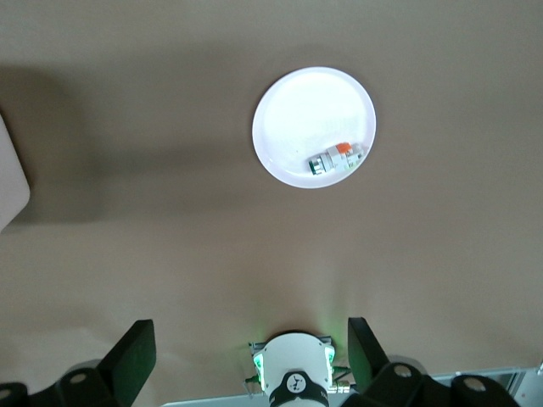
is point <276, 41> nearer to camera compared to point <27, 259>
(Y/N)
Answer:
Y
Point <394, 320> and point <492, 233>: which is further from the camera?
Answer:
The farther one is point <394, 320>.
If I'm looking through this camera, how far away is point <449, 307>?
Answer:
Its depth is about 0.72 meters.
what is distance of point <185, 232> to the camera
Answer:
Roughly 0.59 meters.
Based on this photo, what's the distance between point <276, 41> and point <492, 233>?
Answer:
Close to 0.53 meters.
